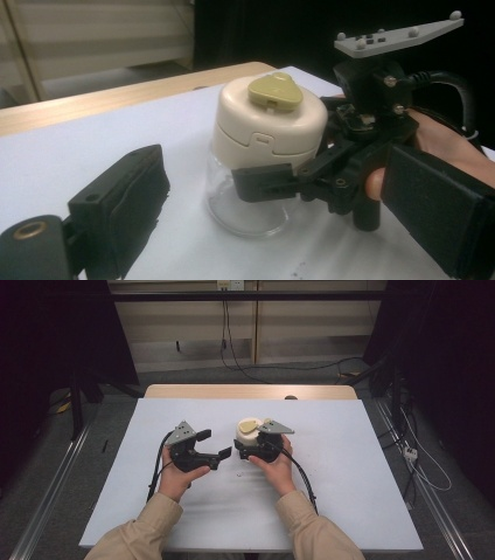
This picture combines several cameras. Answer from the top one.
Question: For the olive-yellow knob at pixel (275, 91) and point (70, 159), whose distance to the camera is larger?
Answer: point (70, 159)

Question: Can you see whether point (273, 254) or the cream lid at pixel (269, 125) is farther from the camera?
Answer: point (273, 254)

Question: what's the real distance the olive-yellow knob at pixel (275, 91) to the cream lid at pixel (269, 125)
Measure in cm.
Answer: 2.2

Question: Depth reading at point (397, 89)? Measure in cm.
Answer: 14.0

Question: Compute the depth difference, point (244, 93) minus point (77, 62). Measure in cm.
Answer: -111.0

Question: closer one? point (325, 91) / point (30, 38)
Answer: point (325, 91)

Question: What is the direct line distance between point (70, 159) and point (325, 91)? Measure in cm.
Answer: 44.4

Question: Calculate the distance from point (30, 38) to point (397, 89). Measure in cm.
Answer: 146.9

